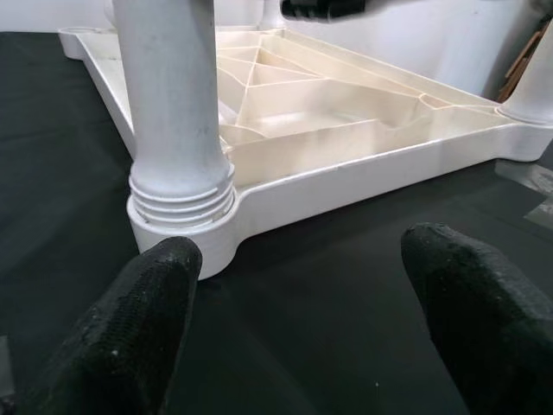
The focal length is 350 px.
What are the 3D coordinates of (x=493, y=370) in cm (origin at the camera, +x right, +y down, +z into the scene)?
(4.1, 3.0, 6.3)

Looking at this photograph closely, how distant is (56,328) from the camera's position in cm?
15.7

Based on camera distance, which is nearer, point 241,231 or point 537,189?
point 241,231

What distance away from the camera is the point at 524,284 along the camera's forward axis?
6.3 centimetres

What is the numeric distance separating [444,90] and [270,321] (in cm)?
34.6

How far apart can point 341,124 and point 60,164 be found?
10.60 inches

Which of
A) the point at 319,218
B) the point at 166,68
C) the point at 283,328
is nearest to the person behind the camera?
the point at 166,68

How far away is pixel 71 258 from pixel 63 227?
0.093ft

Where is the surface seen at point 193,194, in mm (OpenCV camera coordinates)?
(-37, -5, 164)

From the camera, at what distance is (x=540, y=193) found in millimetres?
304

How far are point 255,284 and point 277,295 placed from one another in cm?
1.4

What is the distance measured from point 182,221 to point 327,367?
0.095m

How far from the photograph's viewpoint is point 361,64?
0.443m

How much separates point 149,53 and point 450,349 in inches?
5.30

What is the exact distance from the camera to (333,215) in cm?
24.8

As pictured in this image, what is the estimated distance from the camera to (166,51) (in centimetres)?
13.0

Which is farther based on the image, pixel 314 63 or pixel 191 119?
pixel 314 63

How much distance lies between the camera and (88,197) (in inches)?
9.35

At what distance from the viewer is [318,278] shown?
0.200m

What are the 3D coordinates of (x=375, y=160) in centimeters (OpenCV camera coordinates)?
(7.2, -3.2, 24.6)

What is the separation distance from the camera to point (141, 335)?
0.063m

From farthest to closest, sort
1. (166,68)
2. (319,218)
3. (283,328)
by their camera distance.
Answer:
(319,218), (283,328), (166,68)
